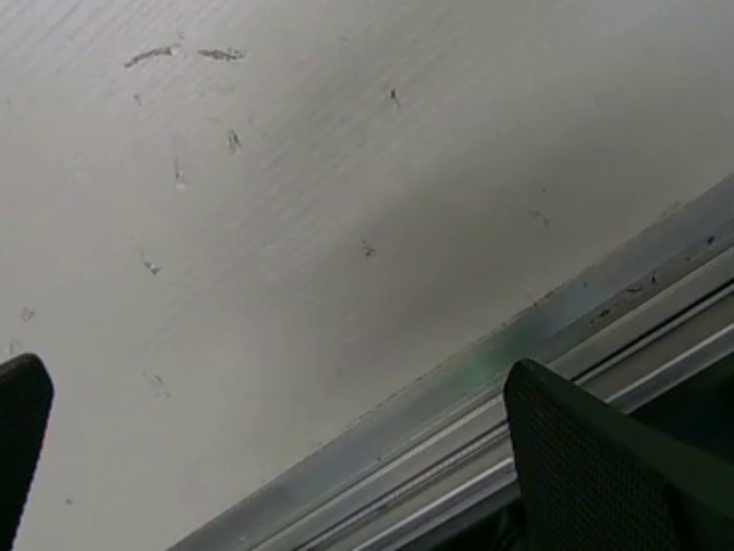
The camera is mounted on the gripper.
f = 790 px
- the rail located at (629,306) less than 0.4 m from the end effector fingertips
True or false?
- True
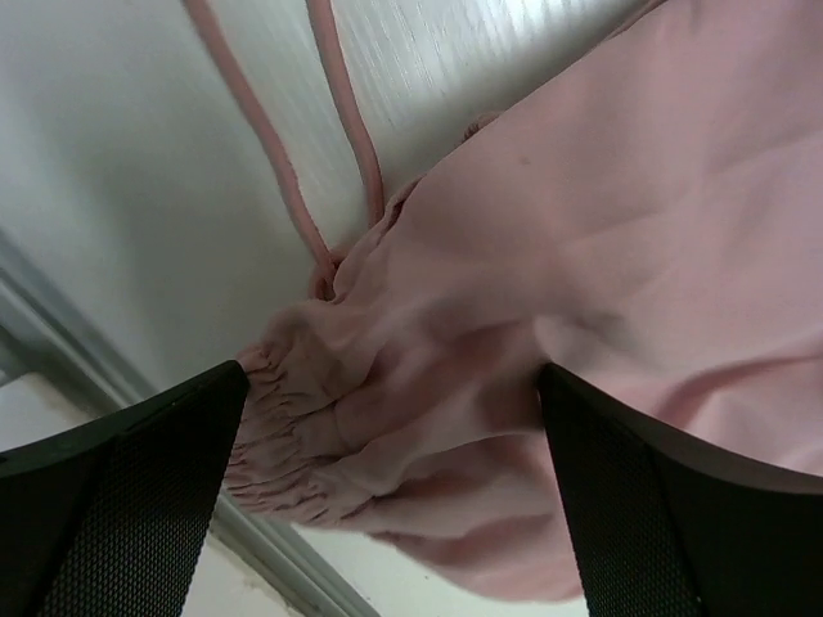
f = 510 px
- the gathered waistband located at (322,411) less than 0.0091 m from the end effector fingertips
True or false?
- False
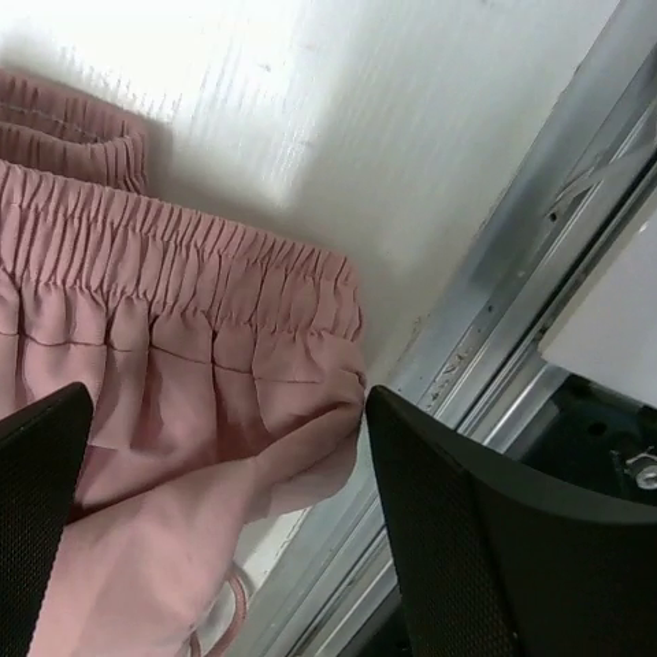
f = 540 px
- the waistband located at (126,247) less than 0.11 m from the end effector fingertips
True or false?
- True
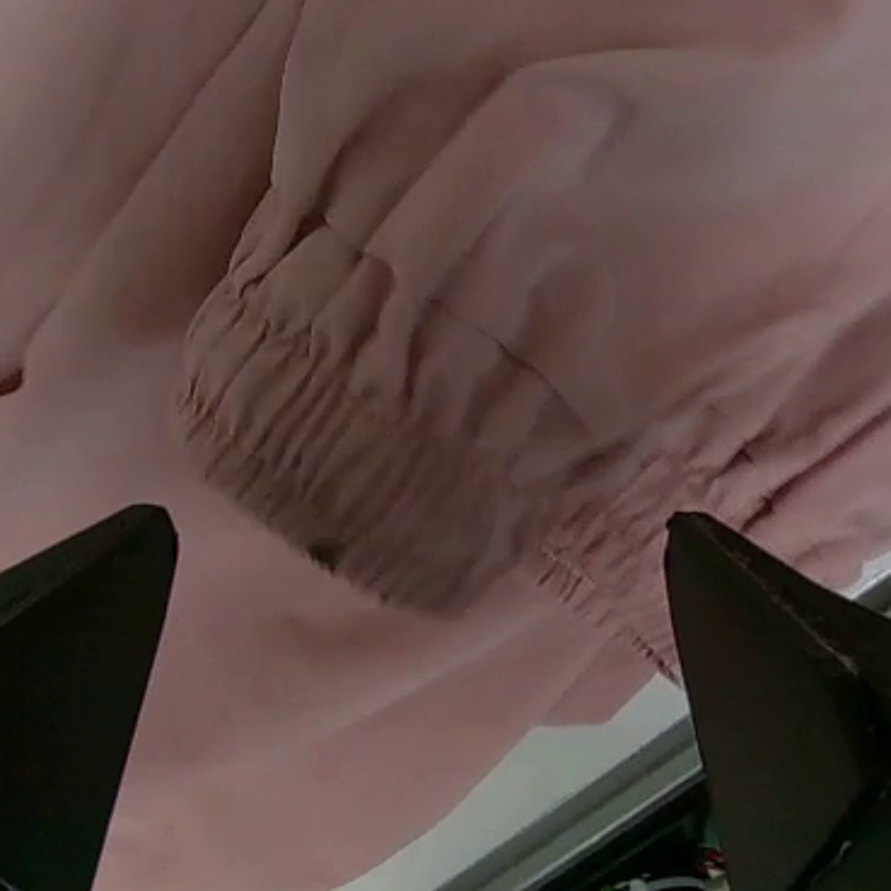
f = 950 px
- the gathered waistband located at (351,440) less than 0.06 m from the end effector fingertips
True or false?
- True
